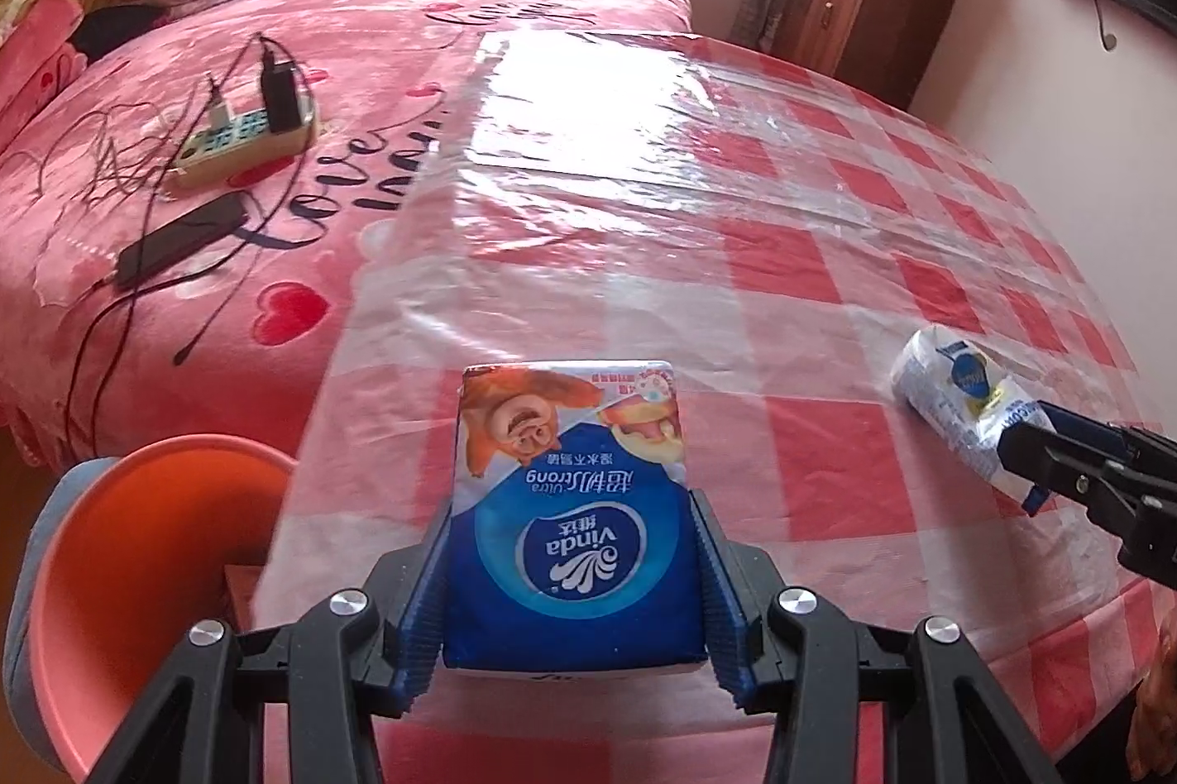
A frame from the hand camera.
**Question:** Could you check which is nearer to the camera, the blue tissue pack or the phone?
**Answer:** the blue tissue pack

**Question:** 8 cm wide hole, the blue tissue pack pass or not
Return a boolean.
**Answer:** true

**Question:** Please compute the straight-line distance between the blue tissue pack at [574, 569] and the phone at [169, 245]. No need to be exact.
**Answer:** approximately 44 cm

